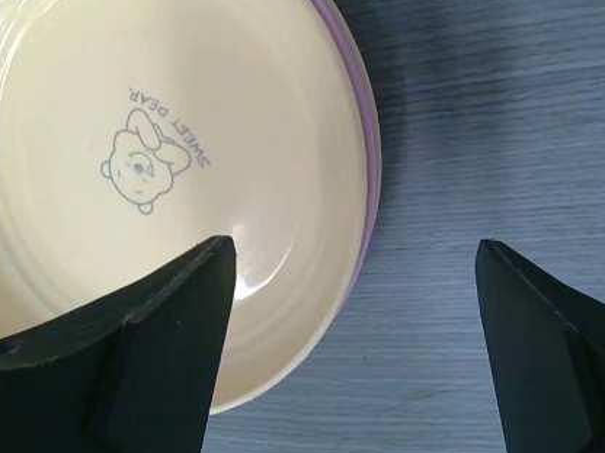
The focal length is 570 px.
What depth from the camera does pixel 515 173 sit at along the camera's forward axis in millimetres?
207

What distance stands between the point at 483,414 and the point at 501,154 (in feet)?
0.386

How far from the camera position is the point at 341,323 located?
10.18 inches

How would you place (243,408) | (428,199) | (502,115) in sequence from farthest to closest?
(243,408) > (428,199) > (502,115)

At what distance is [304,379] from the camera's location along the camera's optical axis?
277 mm

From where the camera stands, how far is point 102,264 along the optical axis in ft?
0.897

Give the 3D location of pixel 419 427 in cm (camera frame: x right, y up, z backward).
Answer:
(5.4, -9.2, -26.3)

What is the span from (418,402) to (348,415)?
3.6 centimetres

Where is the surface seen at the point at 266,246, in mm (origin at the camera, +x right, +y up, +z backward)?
(-14, -8, -239)

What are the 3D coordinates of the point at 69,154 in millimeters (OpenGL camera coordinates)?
(-102, 32, -260)

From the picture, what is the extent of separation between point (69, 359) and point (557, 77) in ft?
0.588

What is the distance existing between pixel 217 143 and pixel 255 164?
1.8 centimetres

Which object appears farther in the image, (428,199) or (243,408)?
(243,408)

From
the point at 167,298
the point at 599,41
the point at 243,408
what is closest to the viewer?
the point at 167,298

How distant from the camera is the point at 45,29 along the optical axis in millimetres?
239

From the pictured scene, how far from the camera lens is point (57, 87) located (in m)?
0.249

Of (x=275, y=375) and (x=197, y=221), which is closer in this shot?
(x=275, y=375)

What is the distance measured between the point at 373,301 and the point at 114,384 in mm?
175

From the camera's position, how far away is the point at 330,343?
264 mm

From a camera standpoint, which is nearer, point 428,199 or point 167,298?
point 167,298

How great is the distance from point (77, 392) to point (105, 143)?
0.195 meters

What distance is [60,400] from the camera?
0.069m

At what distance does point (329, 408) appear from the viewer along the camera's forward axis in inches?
10.92
